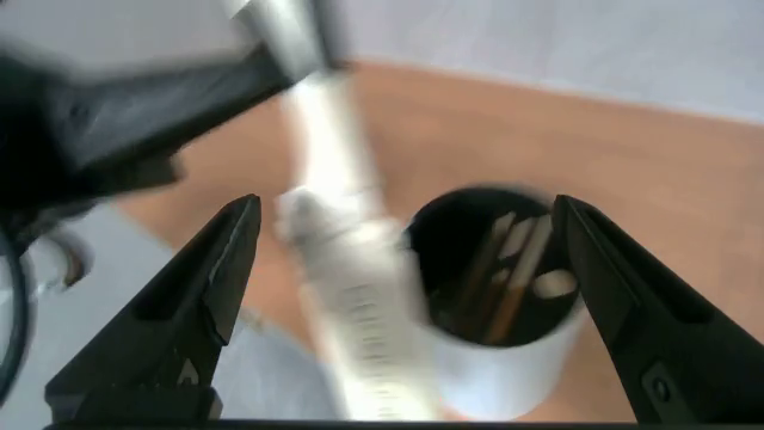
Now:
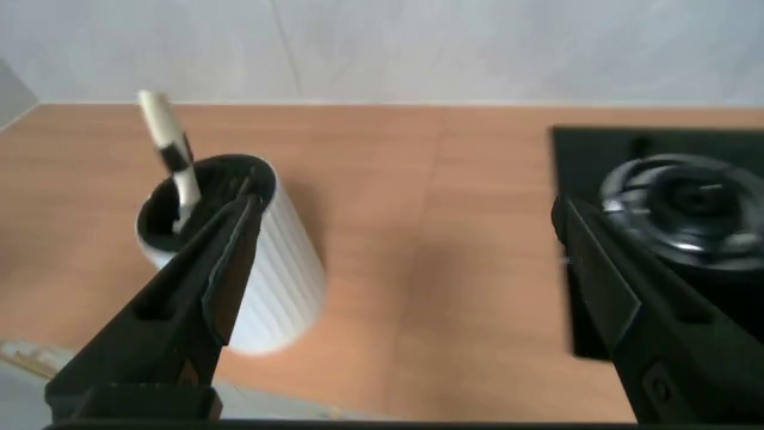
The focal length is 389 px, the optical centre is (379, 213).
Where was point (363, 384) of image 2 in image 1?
out of view
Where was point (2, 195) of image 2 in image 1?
[224, 136]
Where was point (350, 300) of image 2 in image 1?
[592, 383]
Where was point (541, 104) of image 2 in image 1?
out of view
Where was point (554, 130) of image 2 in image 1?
out of view
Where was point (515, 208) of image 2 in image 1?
out of view
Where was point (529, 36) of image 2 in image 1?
out of view
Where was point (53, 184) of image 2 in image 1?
[264, 134]
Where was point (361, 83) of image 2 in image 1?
[633, 70]
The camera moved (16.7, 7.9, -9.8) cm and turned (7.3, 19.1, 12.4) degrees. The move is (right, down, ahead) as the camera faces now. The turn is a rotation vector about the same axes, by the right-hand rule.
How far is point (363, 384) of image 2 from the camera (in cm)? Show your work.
In image 1: out of view, so can't triangulate
Estimated depth ~ 46.6 cm
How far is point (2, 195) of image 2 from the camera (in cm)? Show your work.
In image 1: (224, 136)
Lens distortion: small
Corrected for the turn = (224, 136) rotated by (-7.3, -19.1, -12.4) degrees = (36, 233)
Shift in y = 233 - 195 = 38 px
Pixels from centre = 233 - 213 = 20 px
Depth = (focal length * move down - pixels from centre * move ahead) / shift = (389 * 7.9 - 20 * (-9.8)) / 38 = (3073.1 - (-196)) / 38 = 3269.1 / 38 = 86.0 cm
